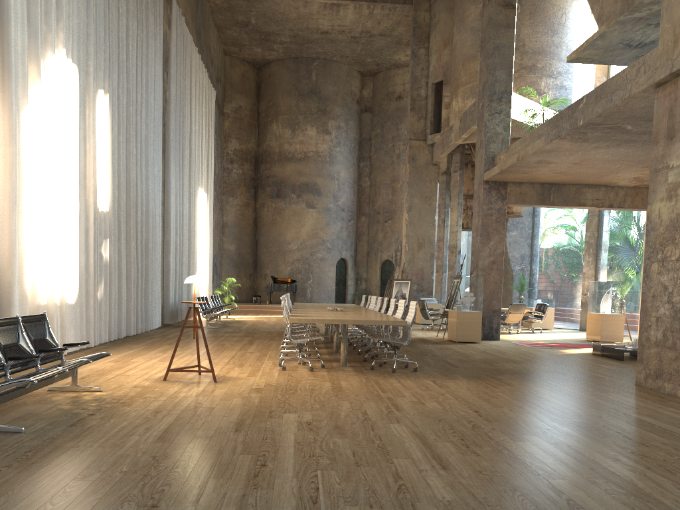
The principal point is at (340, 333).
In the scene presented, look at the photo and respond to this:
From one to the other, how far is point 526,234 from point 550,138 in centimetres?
1087

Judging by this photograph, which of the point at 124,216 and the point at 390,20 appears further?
the point at 390,20

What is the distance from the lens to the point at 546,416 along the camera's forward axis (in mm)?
5670

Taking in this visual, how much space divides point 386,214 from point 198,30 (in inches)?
461

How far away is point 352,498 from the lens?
330 cm

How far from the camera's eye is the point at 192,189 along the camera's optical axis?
18.4 metres

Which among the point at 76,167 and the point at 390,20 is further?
the point at 390,20

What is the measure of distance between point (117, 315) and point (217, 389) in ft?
17.6

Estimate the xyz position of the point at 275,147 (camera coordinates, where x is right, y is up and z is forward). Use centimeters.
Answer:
(-299, 868, 2720)

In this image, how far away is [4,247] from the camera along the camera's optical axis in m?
7.00

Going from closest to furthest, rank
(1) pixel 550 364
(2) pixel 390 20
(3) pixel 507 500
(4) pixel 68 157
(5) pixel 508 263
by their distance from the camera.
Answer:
(3) pixel 507 500 → (4) pixel 68 157 → (1) pixel 550 364 → (5) pixel 508 263 → (2) pixel 390 20

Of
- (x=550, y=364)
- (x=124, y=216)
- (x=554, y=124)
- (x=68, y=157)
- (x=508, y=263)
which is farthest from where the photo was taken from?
(x=508, y=263)

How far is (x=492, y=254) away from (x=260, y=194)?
16.5 meters

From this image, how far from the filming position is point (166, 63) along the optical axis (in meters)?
15.3

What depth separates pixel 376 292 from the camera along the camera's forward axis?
94.2 ft

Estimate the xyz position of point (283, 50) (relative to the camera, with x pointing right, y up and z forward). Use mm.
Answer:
(-2482, 12523, 25813)

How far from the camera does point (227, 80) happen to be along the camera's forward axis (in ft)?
87.3

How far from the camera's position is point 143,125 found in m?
12.6

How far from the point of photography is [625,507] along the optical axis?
3276mm

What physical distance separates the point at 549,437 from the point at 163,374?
485 centimetres

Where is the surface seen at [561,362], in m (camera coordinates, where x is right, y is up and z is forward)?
(3.87, -0.49, 10.19)

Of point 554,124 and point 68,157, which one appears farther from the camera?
point 554,124

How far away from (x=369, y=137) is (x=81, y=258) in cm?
2209
